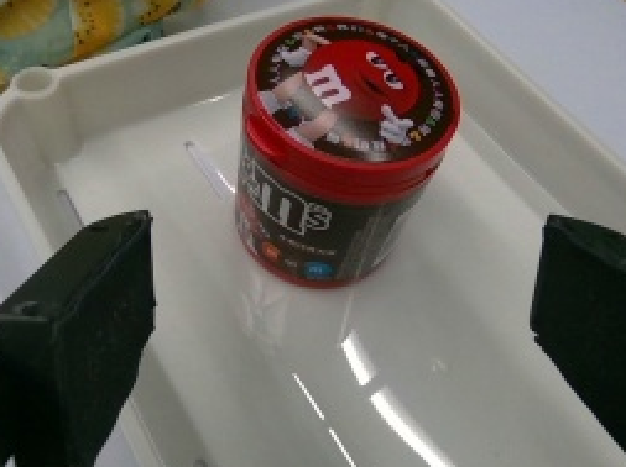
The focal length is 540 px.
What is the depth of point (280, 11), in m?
0.241
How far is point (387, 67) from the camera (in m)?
0.163
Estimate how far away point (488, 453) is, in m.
0.180
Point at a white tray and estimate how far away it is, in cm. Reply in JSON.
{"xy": [377, 389], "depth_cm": 18.7}
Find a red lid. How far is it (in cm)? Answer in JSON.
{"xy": [352, 100], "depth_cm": 15.3}
